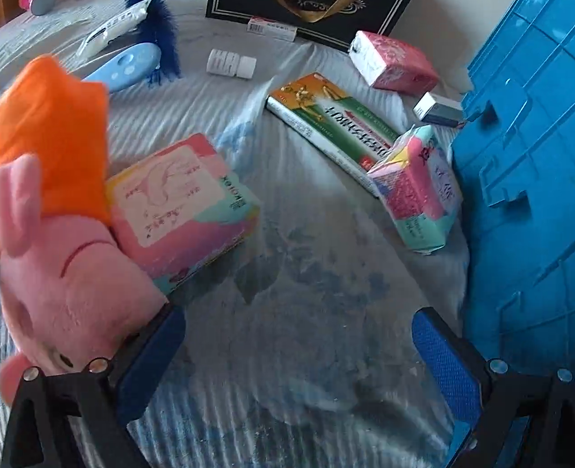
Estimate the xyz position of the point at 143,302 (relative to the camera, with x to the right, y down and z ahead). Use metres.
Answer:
(-0.059, 0.029, 0.100)

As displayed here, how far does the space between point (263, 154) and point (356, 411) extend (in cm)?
20.7

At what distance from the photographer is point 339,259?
198mm

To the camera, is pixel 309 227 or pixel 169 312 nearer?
pixel 169 312

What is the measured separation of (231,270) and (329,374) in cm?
9.3

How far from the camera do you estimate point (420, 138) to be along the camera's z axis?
7.40 inches

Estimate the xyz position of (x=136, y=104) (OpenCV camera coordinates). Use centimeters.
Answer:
(-14.6, -12.3, 21.4)

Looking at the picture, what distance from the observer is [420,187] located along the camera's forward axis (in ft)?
0.582

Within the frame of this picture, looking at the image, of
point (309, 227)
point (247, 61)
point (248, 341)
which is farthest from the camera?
point (247, 61)

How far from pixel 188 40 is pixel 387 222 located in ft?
1.085

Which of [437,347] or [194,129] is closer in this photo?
[437,347]

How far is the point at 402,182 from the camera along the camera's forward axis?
0.600 feet

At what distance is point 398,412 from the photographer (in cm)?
15.5

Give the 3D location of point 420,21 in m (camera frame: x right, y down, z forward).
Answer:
(0.241, -0.385, 0.344)

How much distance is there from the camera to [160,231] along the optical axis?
0.134 meters

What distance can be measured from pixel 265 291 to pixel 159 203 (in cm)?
8.5

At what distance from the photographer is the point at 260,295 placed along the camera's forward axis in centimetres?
17.3

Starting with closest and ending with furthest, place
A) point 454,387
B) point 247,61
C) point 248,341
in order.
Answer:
1. point 454,387
2. point 248,341
3. point 247,61

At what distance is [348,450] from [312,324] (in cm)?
9.5

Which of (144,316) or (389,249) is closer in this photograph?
(144,316)

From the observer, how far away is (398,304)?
0.628ft

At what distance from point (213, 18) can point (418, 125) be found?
1.144 feet

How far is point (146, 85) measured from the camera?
228mm
